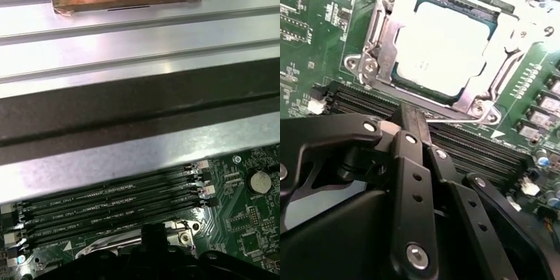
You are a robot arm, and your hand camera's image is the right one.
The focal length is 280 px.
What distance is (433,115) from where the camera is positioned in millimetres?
186

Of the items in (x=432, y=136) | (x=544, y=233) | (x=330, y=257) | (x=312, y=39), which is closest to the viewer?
(x=330, y=257)

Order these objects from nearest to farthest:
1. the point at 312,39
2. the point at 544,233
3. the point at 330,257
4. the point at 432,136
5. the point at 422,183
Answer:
the point at 330,257 → the point at 422,183 → the point at 312,39 → the point at 432,136 → the point at 544,233

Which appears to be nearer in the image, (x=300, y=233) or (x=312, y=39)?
(x=300, y=233)

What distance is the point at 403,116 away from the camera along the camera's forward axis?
14.4 cm

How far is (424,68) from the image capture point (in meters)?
0.16

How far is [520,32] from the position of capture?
149 mm

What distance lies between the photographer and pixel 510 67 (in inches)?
6.29

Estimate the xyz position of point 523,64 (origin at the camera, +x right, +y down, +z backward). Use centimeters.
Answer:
(5.7, -4.2, -16.2)

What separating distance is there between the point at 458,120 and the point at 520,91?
0.04 meters

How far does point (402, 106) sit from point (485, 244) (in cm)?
9.1

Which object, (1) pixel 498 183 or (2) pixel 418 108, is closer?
(2) pixel 418 108

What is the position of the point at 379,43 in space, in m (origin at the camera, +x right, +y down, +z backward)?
(-0.023, -0.055, -0.156)

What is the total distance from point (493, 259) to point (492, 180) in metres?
0.14

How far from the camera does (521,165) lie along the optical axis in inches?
7.62

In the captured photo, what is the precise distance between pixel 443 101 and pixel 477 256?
0.367 feet

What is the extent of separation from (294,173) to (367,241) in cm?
2.7

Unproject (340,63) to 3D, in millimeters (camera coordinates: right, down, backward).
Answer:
(-50, -48, -172)

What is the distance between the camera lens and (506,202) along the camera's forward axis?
0.401ft

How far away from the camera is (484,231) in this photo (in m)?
0.09

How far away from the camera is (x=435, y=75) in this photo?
0.16 meters

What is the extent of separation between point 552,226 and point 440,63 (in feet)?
0.47

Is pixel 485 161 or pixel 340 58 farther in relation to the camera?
pixel 485 161
